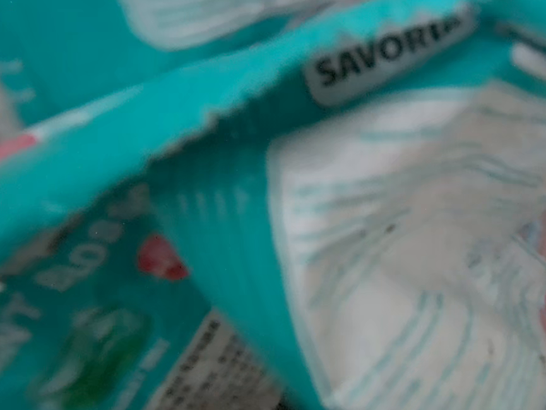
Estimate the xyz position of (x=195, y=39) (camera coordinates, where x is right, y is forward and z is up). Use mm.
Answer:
(-9, 57, 19)

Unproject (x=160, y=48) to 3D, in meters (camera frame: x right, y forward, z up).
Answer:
(-0.013, 0.057, 0.018)

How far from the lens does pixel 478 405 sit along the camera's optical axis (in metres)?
0.048

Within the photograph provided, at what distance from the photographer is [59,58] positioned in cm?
5.9

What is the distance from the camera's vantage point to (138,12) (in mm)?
56

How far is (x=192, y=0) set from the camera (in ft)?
0.180

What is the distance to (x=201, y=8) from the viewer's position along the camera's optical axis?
0.055 metres

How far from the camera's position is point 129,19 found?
5.7 cm

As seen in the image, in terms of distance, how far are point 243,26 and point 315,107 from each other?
0.047ft

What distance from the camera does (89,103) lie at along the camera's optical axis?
0.197 ft

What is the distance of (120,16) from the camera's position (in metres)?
0.057

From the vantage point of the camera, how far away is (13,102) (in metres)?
0.061

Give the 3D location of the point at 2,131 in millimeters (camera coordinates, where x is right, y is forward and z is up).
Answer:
(-31, 62, 9)
